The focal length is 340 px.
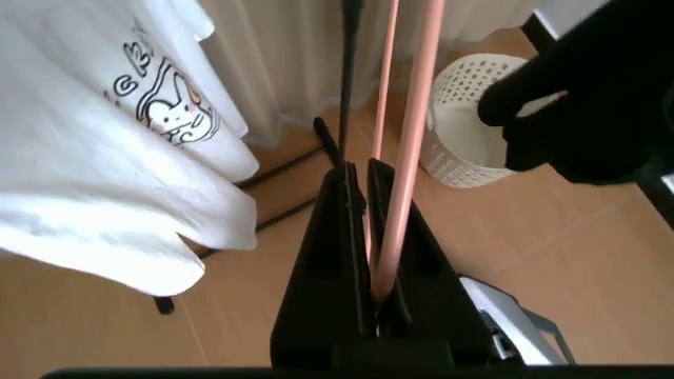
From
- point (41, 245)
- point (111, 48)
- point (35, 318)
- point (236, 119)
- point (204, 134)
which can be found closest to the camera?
point (41, 245)

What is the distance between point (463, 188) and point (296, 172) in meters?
0.613

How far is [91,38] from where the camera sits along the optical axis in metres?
0.341

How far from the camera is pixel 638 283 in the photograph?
46.08 inches

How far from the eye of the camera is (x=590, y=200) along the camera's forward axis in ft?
4.095

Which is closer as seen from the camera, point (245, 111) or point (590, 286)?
point (245, 111)

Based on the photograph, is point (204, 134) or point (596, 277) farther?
point (596, 277)

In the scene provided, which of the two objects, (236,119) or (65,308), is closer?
(236,119)

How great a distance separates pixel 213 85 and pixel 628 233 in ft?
4.741

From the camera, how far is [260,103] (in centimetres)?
99.0

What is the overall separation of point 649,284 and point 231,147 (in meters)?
1.432

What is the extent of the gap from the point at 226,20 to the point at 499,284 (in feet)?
3.701

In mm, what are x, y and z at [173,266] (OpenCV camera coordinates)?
(-196, 96, 418)

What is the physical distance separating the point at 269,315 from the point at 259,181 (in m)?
0.461

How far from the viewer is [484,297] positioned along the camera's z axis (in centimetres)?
91.8

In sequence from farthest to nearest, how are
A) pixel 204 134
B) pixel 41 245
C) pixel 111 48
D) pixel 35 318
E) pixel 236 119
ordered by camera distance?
1. pixel 35 318
2. pixel 236 119
3. pixel 204 134
4. pixel 111 48
5. pixel 41 245

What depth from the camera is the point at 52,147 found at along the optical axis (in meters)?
0.266

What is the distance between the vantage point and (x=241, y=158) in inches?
31.72

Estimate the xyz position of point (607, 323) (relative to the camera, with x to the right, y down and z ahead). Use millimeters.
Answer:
(906, 452, 1133)

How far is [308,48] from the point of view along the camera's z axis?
0.886 meters

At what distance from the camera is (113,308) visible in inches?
44.94

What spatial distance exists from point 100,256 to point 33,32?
0.190 metres

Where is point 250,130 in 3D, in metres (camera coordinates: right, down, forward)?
(-0.278, -0.192, 1.139)
